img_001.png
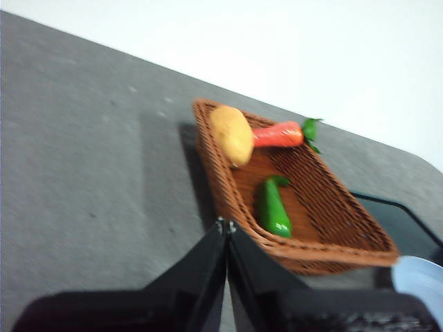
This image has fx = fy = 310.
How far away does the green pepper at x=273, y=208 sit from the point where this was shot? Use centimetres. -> The green pepper at x=273, y=208 sits 33.4 cm from the camera.
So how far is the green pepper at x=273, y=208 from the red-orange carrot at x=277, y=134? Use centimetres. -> A string stretched from the green pepper at x=273, y=208 to the red-orange carrot at x=277, y=134 would measure 17.1 cm.
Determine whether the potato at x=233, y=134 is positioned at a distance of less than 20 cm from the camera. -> no
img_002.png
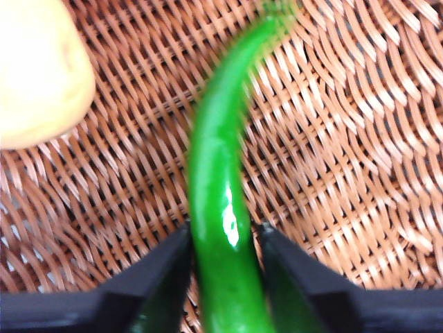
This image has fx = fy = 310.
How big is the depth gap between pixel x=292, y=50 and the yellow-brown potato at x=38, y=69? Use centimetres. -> Seen from the camera, pixel x=292, y=50 lies further off than the yellow-brown potato at x=38, y=69 by about 4.2 cm.
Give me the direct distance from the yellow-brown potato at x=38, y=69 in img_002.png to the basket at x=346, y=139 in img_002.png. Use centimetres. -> The yellow-brown potato at x=38, y=69 in img_002.png and the basket at x=346, y=139 in img_002.png sit about 12.3 cm from each other.
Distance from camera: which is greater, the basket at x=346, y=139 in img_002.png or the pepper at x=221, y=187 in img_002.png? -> As for the basket at x=346, y=139 in img_002.png and the pepper at x=221, y=187 in img_002.png, the farther away is the basket.
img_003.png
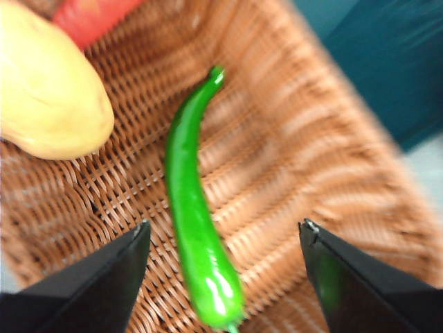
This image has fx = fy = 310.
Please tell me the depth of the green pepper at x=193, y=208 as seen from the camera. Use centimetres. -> The estimated depth of the green pepper at x=193, y=208 from the camera is 19.0 cm.
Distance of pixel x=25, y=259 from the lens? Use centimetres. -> Looking through the camera, pixel x=25, y=259 is about 15.6 cm away.
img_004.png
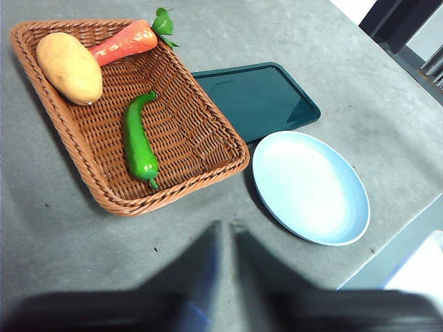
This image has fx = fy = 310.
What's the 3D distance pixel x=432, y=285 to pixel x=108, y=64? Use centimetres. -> Pixel x=432, y=285 and pixel x=108, y=64 are 58.5 cm apart.
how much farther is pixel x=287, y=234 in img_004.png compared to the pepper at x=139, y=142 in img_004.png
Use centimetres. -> With the pepper at x=139, y=142 in img_004.png set to zero depth, pixel x=287, y=234 in img_004.png sits at 5.6 cm.
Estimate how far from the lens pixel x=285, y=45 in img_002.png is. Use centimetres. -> From the lens, pixel x=285, y=45 in img_002.png is about 14.1 cm away.
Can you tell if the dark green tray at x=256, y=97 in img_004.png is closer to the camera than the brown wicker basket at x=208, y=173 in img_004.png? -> no
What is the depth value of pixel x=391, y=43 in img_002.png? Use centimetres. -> Pixel x=391, y=43 in img_002.png appears at a camera distance of 11.6 cm.
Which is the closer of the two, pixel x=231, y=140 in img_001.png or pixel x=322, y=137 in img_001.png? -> When pixel x=231, y=140 in img_001.png and pixel x=322, y=137 in img_001.png are compared by distance to the camera, the closer is pixel x=231, y=140 in img_001.png.
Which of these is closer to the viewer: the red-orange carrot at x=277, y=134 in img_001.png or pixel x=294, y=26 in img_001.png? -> Looking at the red-orange carrot at x=277, y=134 in img_001.png and pixel x=294, y=26 in img_001.png, what sits nearer the lens is the red-orange carrot at x=277, y=134 in img_001.png.
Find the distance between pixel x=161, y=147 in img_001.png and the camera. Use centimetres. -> The z-distance from the camera to pixel x=161, y=147 in img_001.png is 42.1 cm.
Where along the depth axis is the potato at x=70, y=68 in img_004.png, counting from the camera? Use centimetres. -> The distance between the camera and the potato at x=70, y=68 in img_004.png comes out to 36.0 cm.
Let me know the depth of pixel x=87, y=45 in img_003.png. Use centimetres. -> Relative to the camera, pixel x=87, y=45 in img_003.png sits at a depth of 21.0 cm.
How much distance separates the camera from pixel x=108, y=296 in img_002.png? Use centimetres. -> Pixel x=108, y=296 in img_002.png is at a depth of 6.7 cm.
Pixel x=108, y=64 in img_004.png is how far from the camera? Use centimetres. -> In camera coordinates, pixel x=108, y=64 in img_004.png has a depth of 46.5 cm.
